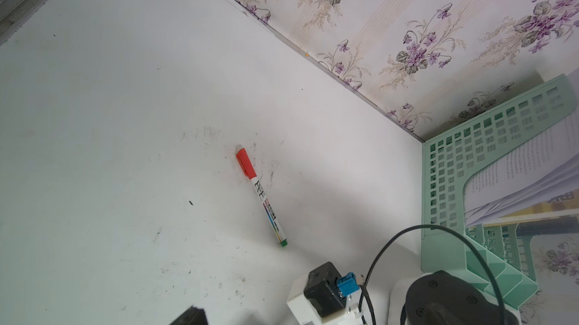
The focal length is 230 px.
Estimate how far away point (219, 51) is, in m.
0.362
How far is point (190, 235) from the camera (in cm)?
27.2
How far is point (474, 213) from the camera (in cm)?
43.9
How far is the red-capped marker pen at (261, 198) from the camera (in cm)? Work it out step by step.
Real span ≈ 14.0 cm
Edges: (239, 150), (284, 246)
Span in the image = √((284 − 239)² + (246 − 150)²) = 106 px
Depth = focal length × real span ÷ span in the image = 230 × 14.0 ÷ 106 = 30.4 cm
